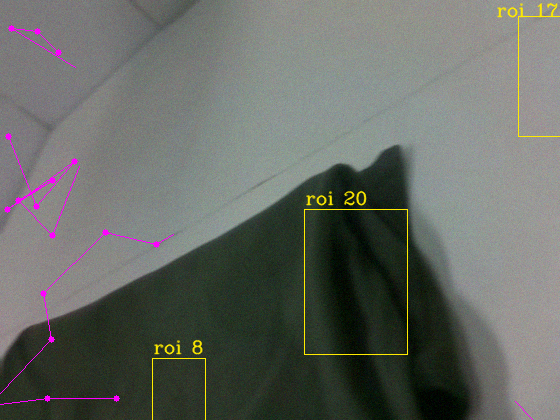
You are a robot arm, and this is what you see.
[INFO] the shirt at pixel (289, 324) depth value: 13 inches.
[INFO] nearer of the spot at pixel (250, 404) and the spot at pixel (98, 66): The spot at pixel (250, 404).
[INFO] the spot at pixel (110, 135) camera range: 35 inches.
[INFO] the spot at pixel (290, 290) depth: 14 inches.
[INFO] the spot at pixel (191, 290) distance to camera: 17 inches.
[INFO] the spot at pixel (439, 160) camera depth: 13 inches.
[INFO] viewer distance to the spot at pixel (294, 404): 12 inches.
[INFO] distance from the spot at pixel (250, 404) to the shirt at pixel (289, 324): 2 inches.
